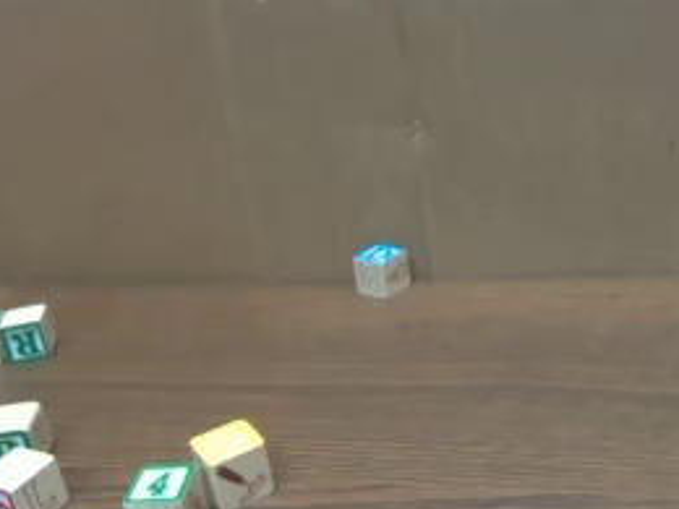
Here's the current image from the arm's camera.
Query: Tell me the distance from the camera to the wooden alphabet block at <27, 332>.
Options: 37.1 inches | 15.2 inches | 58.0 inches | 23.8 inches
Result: 23.8 inches
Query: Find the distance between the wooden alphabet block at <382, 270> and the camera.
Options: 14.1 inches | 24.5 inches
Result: 24.5 inches
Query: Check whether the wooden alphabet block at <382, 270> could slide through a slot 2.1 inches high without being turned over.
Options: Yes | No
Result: Yes
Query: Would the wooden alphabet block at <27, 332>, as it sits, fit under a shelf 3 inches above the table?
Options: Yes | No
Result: Yes
